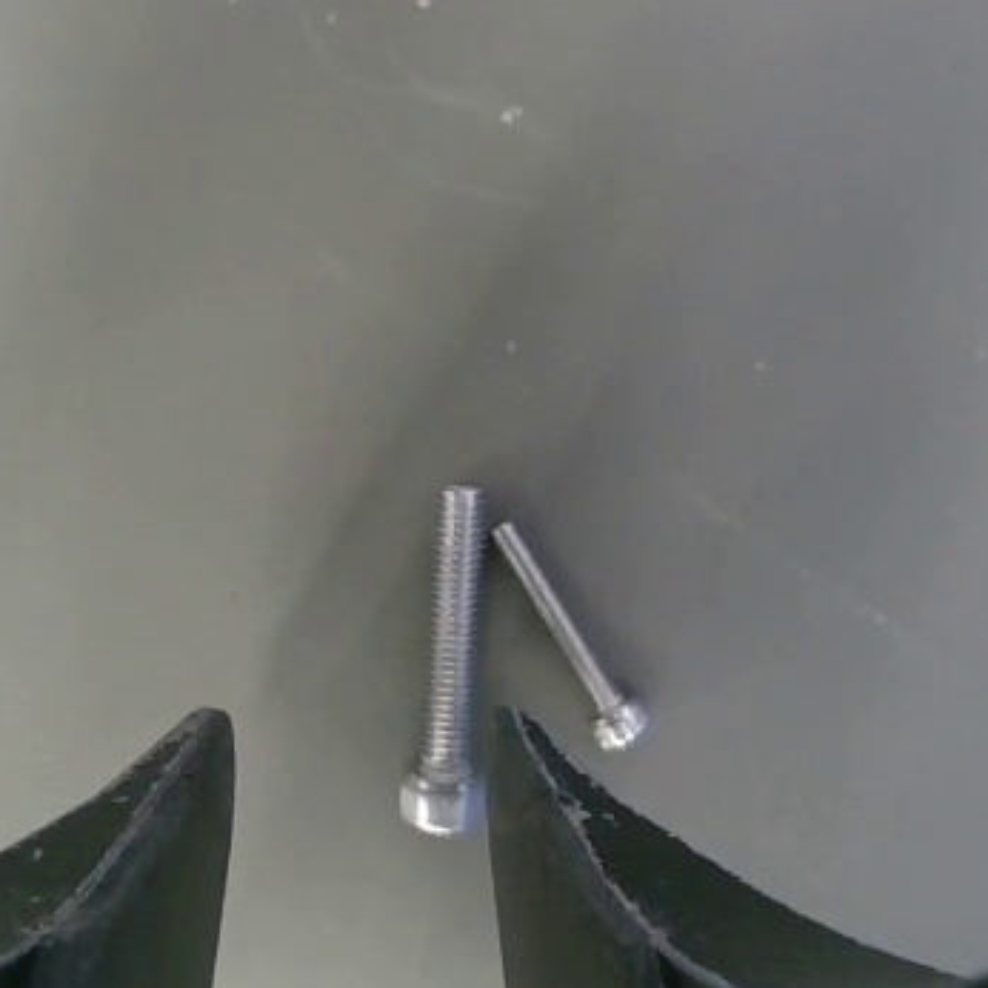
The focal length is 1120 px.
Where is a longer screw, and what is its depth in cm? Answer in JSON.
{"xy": [438, 798], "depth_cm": 16.9}
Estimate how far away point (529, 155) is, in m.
0.148
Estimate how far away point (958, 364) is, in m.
0.146
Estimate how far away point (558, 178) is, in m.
0.148
